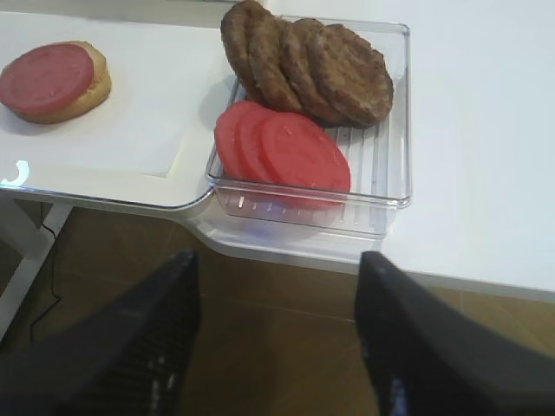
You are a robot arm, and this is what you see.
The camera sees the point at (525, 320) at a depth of 110 cm.
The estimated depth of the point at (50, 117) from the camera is 36 cm.
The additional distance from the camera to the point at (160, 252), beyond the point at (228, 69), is 80 cm.
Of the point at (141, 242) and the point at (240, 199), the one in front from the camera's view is the point at (240, 199).
